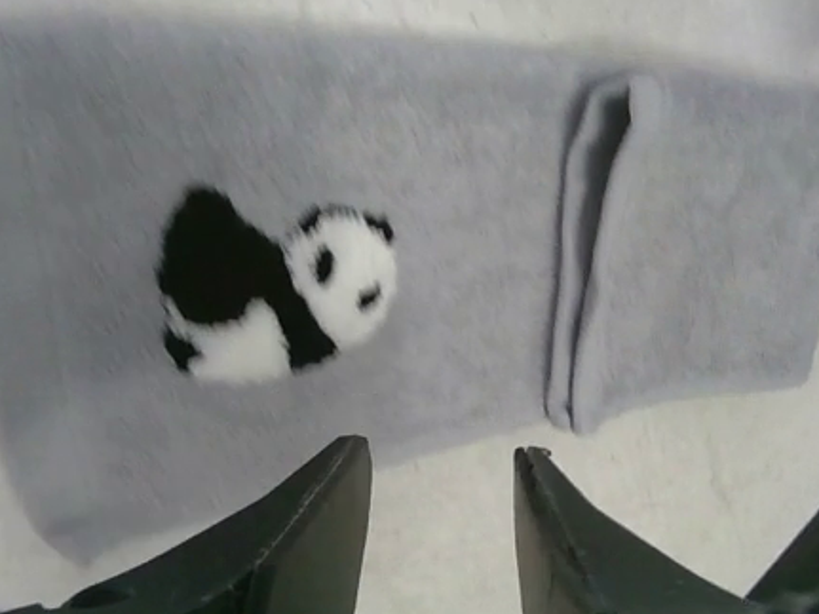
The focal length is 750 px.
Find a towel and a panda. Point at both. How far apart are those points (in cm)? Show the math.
Towel: pixel (105, 215), depth ≈ 17.3 cm
Panda: pixel (278, 286), depth ≈ 20.5 cm
Gap in the image plane ≈ 3.5 cm
Depth gap = 20.5 - 17.3 = 3.2 cm
Total distance = √(gap in the image plane² + depth gap²) = √(3.5² + 3.2²) = 4.7 cm
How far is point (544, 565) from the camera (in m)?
0.10
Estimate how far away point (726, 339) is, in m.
0.34
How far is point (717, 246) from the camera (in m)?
0.32
